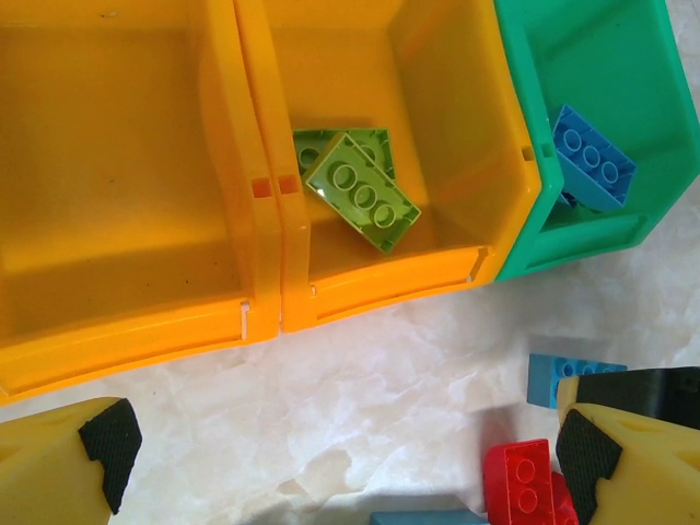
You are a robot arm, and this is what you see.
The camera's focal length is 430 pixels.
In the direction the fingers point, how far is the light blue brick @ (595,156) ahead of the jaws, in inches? 7.3 inches
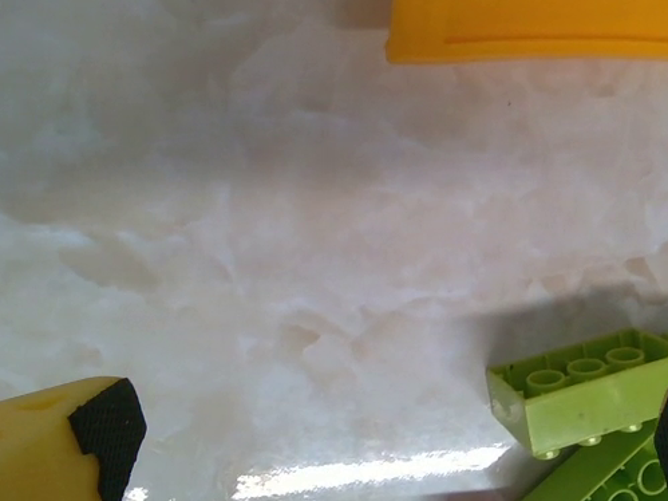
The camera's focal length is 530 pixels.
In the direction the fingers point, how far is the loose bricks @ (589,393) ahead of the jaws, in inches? 2.3 inches
